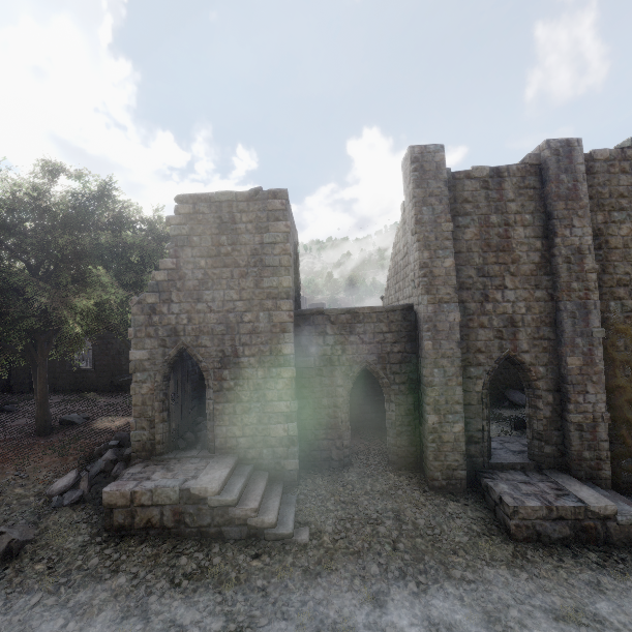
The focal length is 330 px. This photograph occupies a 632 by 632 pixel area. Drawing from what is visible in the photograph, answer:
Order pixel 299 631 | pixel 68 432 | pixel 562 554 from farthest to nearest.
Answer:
pixel 68 432 → pixel 562 554 → pixel 299 631

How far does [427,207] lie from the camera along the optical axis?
40.0 feet

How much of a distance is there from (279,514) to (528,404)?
31.9ft

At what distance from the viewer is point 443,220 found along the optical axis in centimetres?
1216

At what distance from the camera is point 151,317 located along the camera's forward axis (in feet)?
40.5

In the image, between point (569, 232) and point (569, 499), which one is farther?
point (569, 232)

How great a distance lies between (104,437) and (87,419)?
3658 mm

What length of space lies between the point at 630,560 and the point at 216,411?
13144 millimetres

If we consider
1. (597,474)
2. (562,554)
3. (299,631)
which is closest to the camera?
(299,631)

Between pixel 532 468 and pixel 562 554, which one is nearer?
pixel 562 554

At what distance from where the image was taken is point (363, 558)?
9278 mm

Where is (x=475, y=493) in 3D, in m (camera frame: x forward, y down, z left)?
(11.77, 6.27, -5.63)

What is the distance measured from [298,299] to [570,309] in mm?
10933

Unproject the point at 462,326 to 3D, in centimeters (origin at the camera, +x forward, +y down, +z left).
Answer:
(1240, 37, -552)

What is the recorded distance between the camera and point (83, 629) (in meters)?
7.34

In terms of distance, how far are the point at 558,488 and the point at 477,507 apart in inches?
102

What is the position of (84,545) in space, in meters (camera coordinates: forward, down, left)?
(9.41, 6.40, 6.47)

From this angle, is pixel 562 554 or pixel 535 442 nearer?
pixel 562 554

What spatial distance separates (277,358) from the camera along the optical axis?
1225cm

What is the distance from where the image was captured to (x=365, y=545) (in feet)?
31.7

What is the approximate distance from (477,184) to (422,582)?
42.5 feet

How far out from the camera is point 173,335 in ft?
40.4

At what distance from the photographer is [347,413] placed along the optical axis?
43.6 feet
